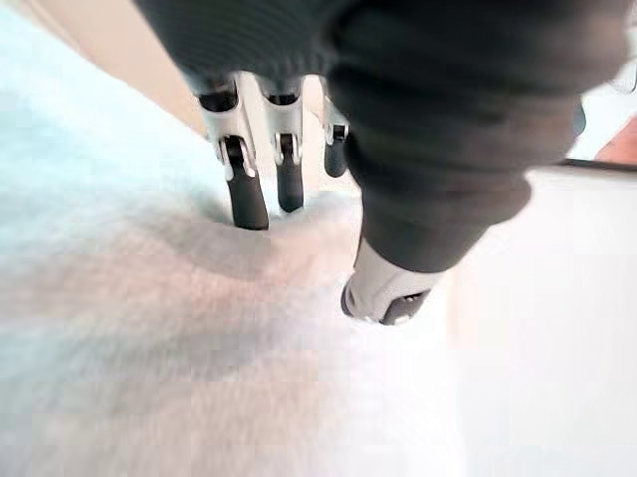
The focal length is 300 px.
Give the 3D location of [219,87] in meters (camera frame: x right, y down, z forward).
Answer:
(-0.034, -0.049, 0.095)

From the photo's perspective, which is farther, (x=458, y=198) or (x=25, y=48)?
(x=25, y=48)

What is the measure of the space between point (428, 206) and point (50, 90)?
0.15 meters

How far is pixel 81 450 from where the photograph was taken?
8.2 cm

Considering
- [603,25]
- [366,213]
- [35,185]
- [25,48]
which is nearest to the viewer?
[603,25]

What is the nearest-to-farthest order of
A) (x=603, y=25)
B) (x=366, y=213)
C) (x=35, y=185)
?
(x=603, y=25)
(x=366, y=213)
(x=35, y=185)

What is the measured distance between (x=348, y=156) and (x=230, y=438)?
0.322ft

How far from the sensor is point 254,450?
10.1 centimetres

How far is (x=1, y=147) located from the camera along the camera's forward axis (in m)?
0.09

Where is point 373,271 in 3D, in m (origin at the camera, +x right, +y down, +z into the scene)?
(0.012, 0.007, 0.079)

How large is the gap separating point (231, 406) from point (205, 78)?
10.8 centimetres

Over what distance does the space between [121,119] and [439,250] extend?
14.0 centimetres

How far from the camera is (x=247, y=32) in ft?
0.21

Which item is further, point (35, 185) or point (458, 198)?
point (35, 185)

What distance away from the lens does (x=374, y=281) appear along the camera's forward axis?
8.1 cm

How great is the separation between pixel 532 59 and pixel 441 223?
0.03m

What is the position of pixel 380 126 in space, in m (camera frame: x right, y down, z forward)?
(0.010, -0.022, 0.056)

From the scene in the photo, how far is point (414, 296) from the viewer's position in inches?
3.17

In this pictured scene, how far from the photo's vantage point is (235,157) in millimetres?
119

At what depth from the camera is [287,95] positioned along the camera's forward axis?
0.11m

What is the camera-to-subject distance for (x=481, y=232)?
6.6cm

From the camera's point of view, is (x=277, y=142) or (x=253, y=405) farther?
(x=277, y=142)

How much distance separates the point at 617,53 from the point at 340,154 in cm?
11.7
